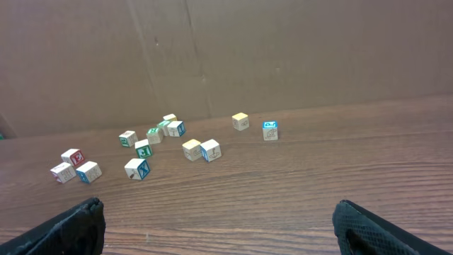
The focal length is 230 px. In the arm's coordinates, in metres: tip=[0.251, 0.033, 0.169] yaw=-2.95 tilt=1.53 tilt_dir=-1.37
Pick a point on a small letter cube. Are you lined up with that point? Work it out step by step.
Small letter cube: at (270, 125)
Going straight down, the gripper lands: below the picture
Gap right in the picture ≈ 0.068 m
Gap up in the picture ≈ 0.364 m
Picture right, in the arm's axes = (cos(yaw), sin(yaw)) = (cos(-2.95), sin(-2.95)) = (-0.982, -0.190)
Picture up, in the arm's axes = (-sin(yaw), cos(yaw)) = (0.190, -0.982)
Move = gap right * picture right + gap up * picture up = 0.068 * (-0.982, -0.190) + 0.364 * (0.190, -0.982) = (0.002, -0.370) m
Goal = tip + move = (0.251, 0.033) + (0.002, -0.370) = (0.253, -0.337) m
Length of the move = sqrt(0.002^2 + (-0.370)^2) = 0.370 m
Lined up (within 0.02 m)? 0.370 >= 0.02, so no
